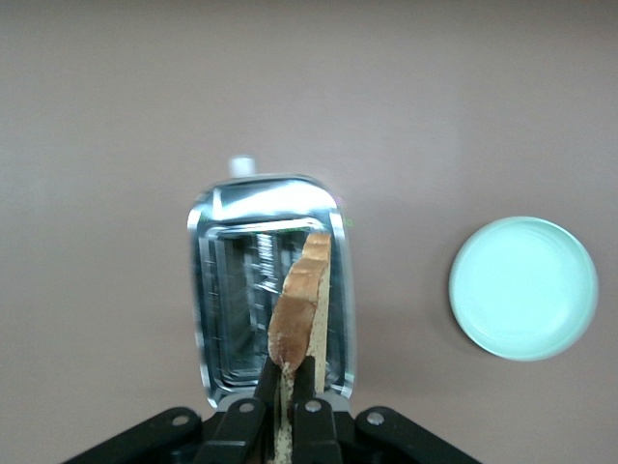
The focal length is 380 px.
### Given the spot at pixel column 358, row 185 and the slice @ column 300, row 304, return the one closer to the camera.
The slice @ column 300, row 304.

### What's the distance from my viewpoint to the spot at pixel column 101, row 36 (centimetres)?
54.7 cm.

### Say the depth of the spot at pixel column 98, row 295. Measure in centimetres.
55.9 cm.

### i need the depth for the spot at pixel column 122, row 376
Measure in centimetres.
56.2 cm.

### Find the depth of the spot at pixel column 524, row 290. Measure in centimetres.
53.3 cm.

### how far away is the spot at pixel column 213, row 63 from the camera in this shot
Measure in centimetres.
54.3 cm.

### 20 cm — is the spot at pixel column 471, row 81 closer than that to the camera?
No.

